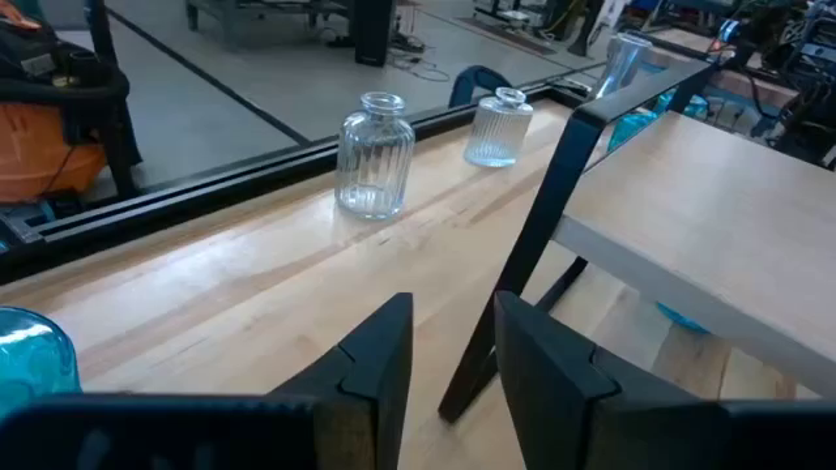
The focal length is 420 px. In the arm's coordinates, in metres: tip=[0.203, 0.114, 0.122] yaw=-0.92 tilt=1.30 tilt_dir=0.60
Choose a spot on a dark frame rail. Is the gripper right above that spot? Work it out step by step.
Dark frame rail: at (686, 76)
Going straight down, the gripper lands: below the image
Offset right in the image ~ 0.115 m
Offset up in the image ~ 0.138 m
Image right, in the arm's axes = (cos(yaw), sin(yaw)) = (cos(-0.92), sin(-0.92)) = (0.606, -0.796)
Image up, in the arm's axes = (-sin(yaw), cos(yaw)) = (0.796, 0.606)
Move = offset right * image right + offset up * image up = 0.115 * (0.606, -0.796) + 0.138 * (0.796, 0.606) = (0.180, -0.008) m
Goal = tip + move = (0.203, 0.114) + (0.180, -0.008) = (0.383, 0.106) m
Distance to move = sqrt(0.180**2 + (-0.008)**2) = 0.180 m
Lined up (within 0.02 m)? 0.180 >= 0.02, so no
